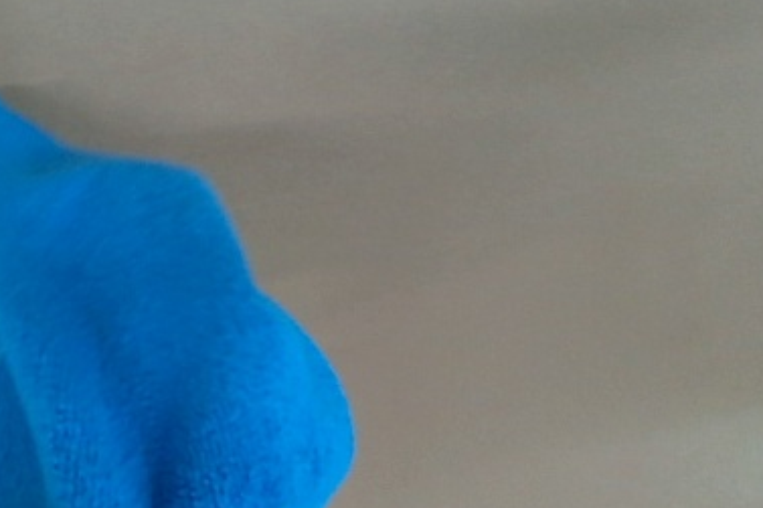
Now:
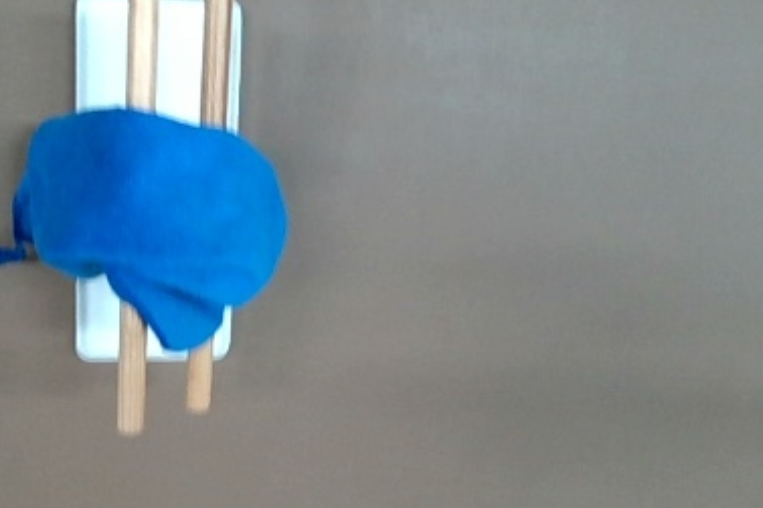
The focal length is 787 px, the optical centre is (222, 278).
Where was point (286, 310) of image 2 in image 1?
hidden
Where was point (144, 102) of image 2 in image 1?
out of view
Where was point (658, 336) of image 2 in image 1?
[531, 175]
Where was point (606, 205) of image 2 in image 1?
[429, 12]
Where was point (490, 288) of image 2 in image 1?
[292, 165]
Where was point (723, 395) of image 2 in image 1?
[622, 228]
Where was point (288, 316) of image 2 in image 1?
hidden
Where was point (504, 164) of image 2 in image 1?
out of view
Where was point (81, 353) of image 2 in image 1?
out of view
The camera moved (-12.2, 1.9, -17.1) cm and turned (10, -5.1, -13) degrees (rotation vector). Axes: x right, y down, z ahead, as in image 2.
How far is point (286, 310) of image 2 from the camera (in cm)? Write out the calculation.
In image 1: hidden, so can't triangulate
Depth: about 55.9 cm
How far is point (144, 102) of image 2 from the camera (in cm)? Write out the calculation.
In image 1: out of view, so can't triangulate
Depth: about 38.4 cm
